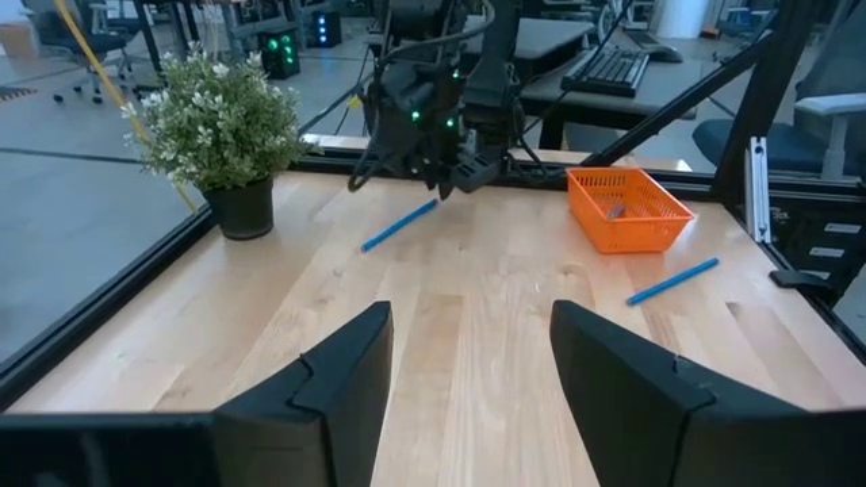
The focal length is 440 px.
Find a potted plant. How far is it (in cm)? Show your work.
Location: (223, 141)
Edges: (182, 183), (268, 85)
Size in pixels = √((268 − 182)² + (183 − 85)²) = 130 px
Actual size ≈ 14.0 cm
Distance from the camera = focal length × actual size ÷ size in pixels = 440 × 14.0 ÷ 130 = 47.4 cm
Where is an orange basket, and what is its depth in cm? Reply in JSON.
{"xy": [602, 191], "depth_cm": 65.3}
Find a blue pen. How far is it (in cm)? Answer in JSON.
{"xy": [690, 272], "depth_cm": 50.8}
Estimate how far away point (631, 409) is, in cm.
7.2
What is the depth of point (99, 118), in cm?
363.8
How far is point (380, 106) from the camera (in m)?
0.443
